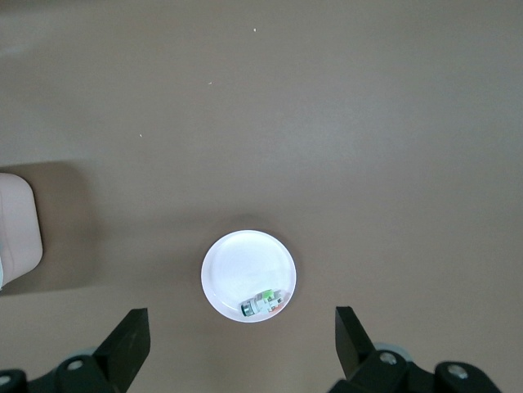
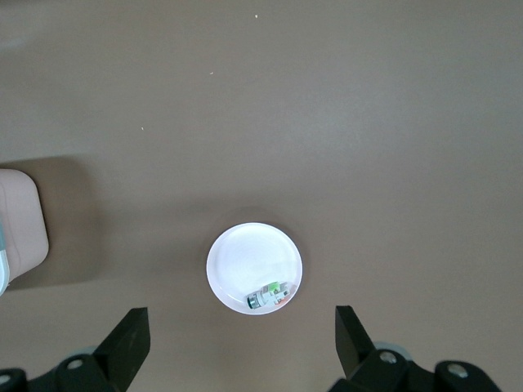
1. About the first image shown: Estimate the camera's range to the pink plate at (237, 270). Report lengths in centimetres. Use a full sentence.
The pink plate at (237, 270) sits 61.7 centimetres from the camera.
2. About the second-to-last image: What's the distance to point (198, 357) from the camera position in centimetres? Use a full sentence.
The camera sees point (198, 357) at a depth of 64.3 centimetres.
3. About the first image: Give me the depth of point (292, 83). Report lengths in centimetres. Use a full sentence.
The estimated depth of point (292, 83) from the camera is 59.2 centimetres.
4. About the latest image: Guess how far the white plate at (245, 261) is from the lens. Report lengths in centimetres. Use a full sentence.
Seen from the camera, the white plate at (245, 261) lies at a depth of 61.1 centimetres.
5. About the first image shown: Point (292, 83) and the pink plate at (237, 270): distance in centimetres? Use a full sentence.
The straight-line distance between point (292, 83) and the pink plate at (237, 270) is 37.1 centimetres.
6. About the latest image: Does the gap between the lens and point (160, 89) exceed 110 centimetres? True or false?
False.
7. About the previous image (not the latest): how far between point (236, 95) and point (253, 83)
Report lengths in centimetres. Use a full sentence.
distance from point (236, 95) to point (253, 83) is roughly 3.8 centimetres
